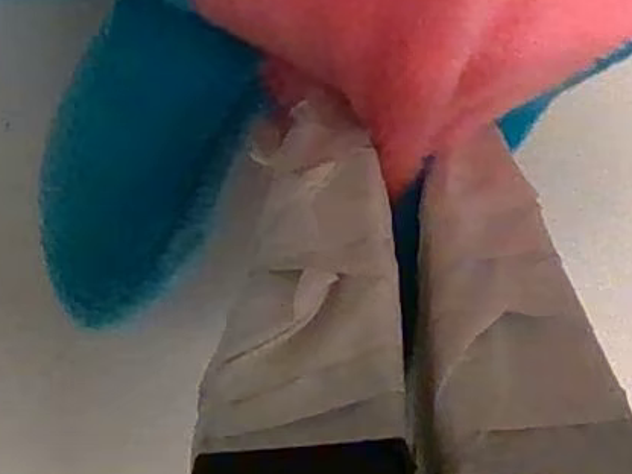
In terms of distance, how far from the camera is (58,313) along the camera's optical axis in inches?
6.41

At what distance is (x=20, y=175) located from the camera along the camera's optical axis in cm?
16.3

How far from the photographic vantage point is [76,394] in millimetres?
162

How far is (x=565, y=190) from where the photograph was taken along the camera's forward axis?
0.592ft

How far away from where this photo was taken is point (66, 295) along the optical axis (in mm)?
155

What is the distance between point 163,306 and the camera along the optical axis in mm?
166

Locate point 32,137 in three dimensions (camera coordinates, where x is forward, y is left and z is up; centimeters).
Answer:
(16.4, 4.8, 1.7)

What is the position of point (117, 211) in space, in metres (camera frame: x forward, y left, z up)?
(0.149, 0.030, 0.004)

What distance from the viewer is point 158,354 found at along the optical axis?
0.17 m

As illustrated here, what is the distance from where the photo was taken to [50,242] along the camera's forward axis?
0.500ft

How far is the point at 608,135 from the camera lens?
0.18m
